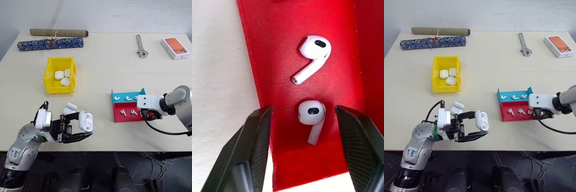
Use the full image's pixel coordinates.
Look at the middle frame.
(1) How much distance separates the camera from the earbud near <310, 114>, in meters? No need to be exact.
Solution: 0.11
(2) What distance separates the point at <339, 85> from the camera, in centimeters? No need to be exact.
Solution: 11
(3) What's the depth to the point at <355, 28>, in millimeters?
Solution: 112
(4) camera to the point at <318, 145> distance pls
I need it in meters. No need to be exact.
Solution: 0.12
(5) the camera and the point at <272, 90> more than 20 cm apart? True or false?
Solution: False.
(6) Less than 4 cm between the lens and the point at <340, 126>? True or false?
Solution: False.
